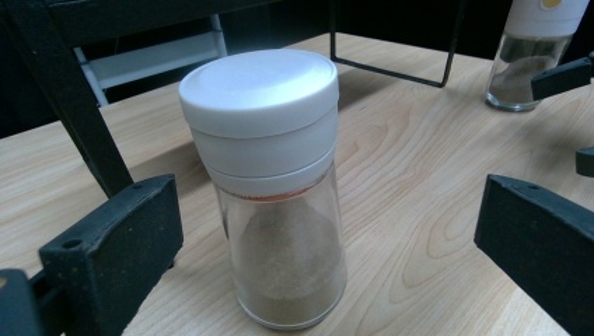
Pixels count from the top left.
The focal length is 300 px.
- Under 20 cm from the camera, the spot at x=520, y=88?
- No
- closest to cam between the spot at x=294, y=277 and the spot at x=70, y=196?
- The spot at x=294, y=277
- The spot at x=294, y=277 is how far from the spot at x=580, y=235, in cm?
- 11.3 cm
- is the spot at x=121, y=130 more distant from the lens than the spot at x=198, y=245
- Yes
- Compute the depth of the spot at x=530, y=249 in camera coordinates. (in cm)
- 7.5 cm
